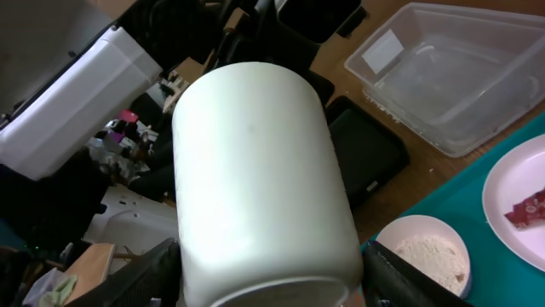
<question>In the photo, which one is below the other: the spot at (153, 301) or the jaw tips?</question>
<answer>the spot at (153, 301)</answer>
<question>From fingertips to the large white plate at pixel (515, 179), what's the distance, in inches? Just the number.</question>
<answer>15.9</answer>
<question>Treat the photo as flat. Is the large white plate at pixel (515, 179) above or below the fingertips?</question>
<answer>above</answer>
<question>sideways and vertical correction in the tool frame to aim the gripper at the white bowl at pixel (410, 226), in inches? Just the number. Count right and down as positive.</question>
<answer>7.6, 7.2</answer>
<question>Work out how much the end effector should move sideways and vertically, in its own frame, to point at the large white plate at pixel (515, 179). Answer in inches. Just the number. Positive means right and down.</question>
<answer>12.3, 4.1</answer>
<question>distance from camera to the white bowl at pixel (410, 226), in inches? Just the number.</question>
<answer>15.1</answer>
